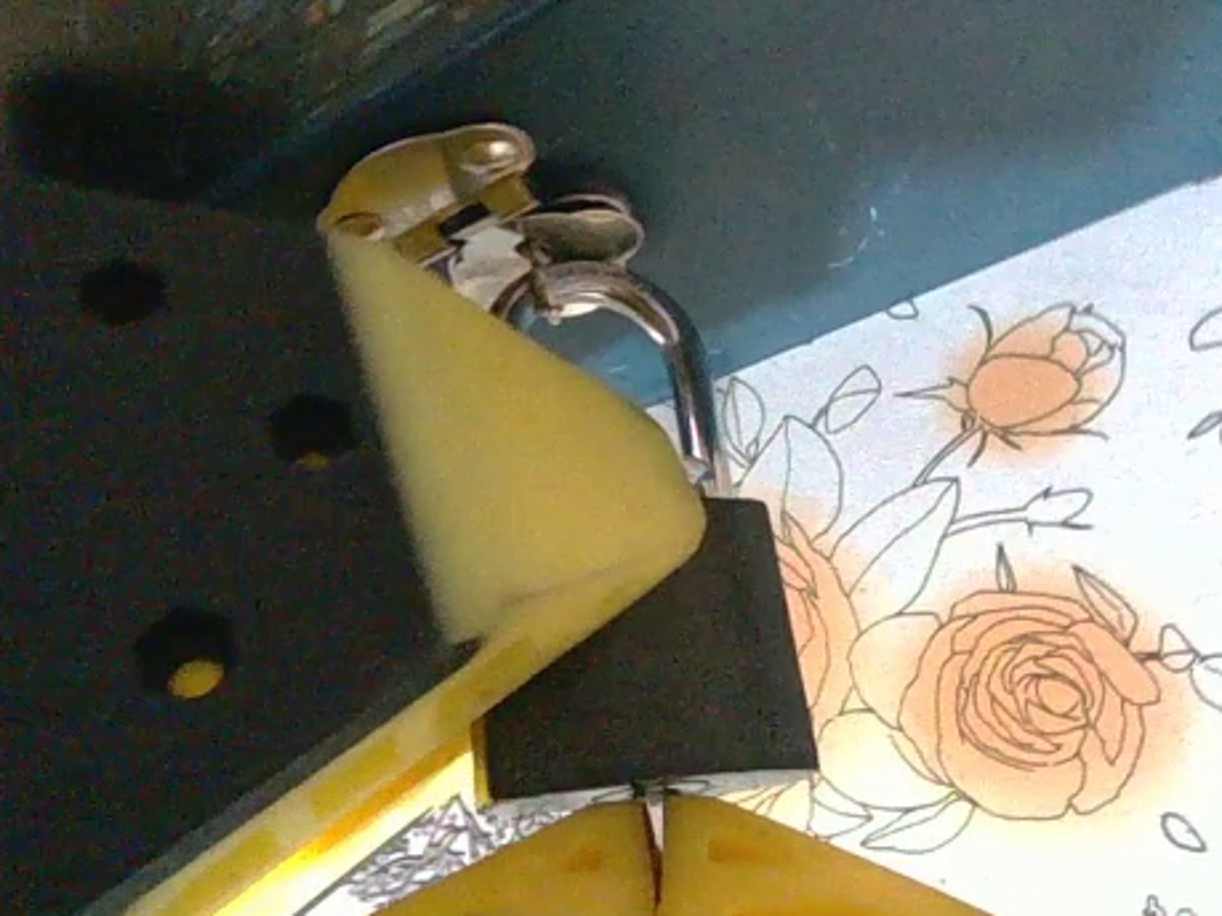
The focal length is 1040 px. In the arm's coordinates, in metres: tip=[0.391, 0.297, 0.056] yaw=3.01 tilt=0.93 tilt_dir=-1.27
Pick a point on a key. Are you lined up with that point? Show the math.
Key: at (656, 808)
Spot straight below the gripper: (657, 856)
Error right in the image: about 0.004 m
Error up in the image: about 0.003 m
Image right, in the arm's axes = (cos(yaw), sin(yaw)) = (cos(3.01), sin(3.01)) = (-0.991, 0.131)
Image up, in the arm's axes = (-sin(yaw), cos(yaw)) = (-0.131, -0.991)
Move = error right * image right + error up * image up = 0.004 * (-0.991, 0.131) + 0.003 * (-0.131, -0.991) = (-0.004, -0.002) m
Goal = tip + move = (0.391, 0.297) + (-0.004, -0.002) = (0.387, 0.295) m
Length of the move = sqrt((-0.004)^2 + (-0.002)^2) = 0.004 m
Lined up (within 0.02 m)? 0.004 < 0.02, so yes
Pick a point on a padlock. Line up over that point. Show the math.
Padlock: at (664, 675)
Spot straight below the gripper: (657, 856)
Error right in the image: about 0.003 m
Error up in the image: about 0.016 m
Image right, in the arm's axes = (cos(yaw), sin(yaw)) = (cos(3.01), sin(3.01)) = (-0.991, 0.131)
Image up, in the arm's axes = (-sin(yaw), cos(yaw)) = (-0.131, -0.991)
Move = error right * image right + error up * image up = 0.003 * (-0.991, 0.131) + 0.016 * (-0.131, -0.991) = (-0.005, -0.015) m
Goal = tip + move = (0.391, 0.297) + (-0.005, -0.015) = (0.386, 0.282) m
Length of the move = sqrt((-0.005)^2 + (-0.015)^2) = 0.016 m
Lined up to begin with (within 0.02 m)? 0.016 < 0.02, so yes
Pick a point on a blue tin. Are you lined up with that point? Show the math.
Blue tin: at (1036, 62)
Spot straight below the gripper: (657, 856)
Error right in the image: about 0.044 m
Error up in the image: about 0.072 m
Image right, in the arm's axes = (cos(yaw), sin(yaw)) = (cos(3.01), sin(3.01)) = (-0.991, 0.131)
Image up, in the arm's axes = (-sin(yaw), cos(yaw)) = (-0.131, -0.991)
Move = error right * image right + error up * image up = 0.044 * (-0.991, 0.131) + 0.072 * (-0.131, -0.991) = (-0.053, -0.066) m
Goal = tip + move = (0.391, 0.297) + (-0.053, -0.066) = (0.338, 0.231) m
Length of the move = sqrt((-0.053)^2 + (-0.066)^2) = 0.085 m
Lined up (within 0.02 m)? 0.085 >= 0.02, so no
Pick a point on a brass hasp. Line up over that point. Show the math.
Brass hasp: at (437, 169)
Spot straight below the gripper: (657, 856)
Error right in the image: about -0.006 m
Error up in the image: about 0.060 m
Image right, in the arm's axes = (cos(yaw), sin(yaw)) = (cos(3.01), sin(3.01)) = (-0.991, 0.131)
Image up, in the arm's axes = (-sin(yaw), cos(yaw)) = (-0.131, -0.991)
Move = error right * image right + error up * image up = -0.006 * (-0.991, 0.131) + 0.060 * (-0.131, -0.991) = (-0.002, -0.060) m
Goal = tip + move = (0.391, 0.297) + (-0.002, -0.060) = (0.389, 0.237) m
Length of the move = sqrt((-0.002)^2 + (-0.060)^2) = 0.060 m
Lined up to begin with (within 0.02 m)? 0.060 >= 0.02, so no
